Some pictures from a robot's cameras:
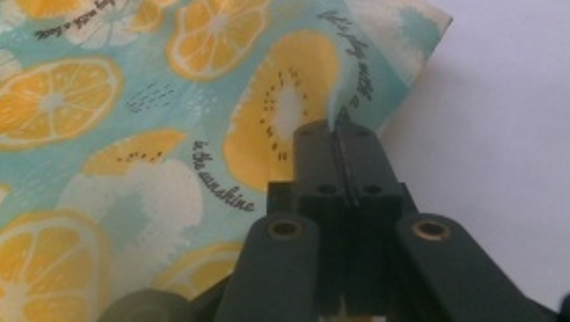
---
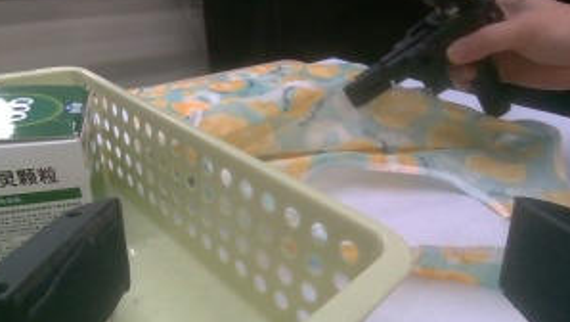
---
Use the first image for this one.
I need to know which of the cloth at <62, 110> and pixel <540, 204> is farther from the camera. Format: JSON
{"result": "cloth at <62, 110>"}

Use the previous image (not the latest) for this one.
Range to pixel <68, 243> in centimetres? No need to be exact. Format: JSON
{"result_cm": 11}

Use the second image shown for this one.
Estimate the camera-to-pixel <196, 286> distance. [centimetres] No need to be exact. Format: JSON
{"result_cm": 23}

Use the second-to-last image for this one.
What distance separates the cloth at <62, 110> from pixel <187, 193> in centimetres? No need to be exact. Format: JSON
{"result_cm": 8}

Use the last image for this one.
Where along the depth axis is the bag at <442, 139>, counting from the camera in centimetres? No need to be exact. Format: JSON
{"result_cm": 40}

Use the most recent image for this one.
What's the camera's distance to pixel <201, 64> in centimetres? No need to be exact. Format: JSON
{"result_cm": 179}

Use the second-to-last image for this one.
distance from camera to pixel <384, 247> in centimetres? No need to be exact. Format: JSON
{"result_cm": 8}

